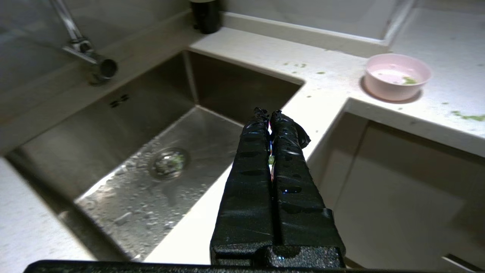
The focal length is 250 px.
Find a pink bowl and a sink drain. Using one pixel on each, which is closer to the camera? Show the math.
Pink bowl: pixel (398, 74), depth ~ 52.7 cm
Sink drain: pixel (171, 158), depth ~ 71.3 cm
Compare the depths: 52.7 < 71.3
Closer to the camera: pink bowl
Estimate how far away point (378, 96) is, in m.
0.50
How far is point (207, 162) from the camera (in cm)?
69.8
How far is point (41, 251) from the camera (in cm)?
33.2
